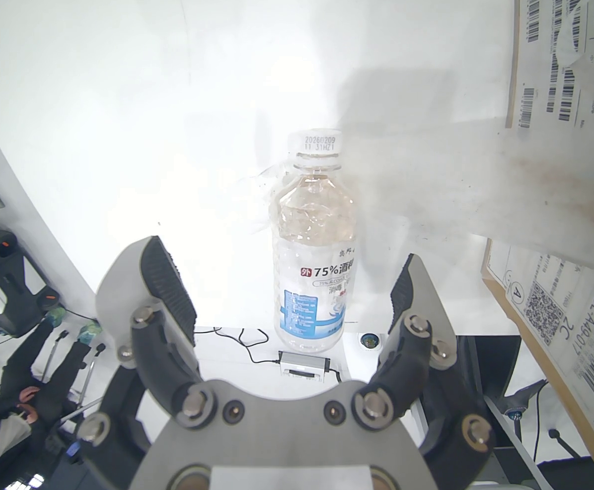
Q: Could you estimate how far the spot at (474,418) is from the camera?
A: Roughly 0.064 meters.
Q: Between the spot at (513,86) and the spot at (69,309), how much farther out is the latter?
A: Roughly 1.403 meters.
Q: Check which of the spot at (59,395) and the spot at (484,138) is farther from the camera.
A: The spot at (59,395).
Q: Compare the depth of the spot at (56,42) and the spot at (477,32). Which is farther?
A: The spot at (56,42).
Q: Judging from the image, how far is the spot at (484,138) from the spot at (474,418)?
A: Roughly 0.172 meters.
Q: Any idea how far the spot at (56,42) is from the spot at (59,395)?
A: Roughly 2.052 meters.
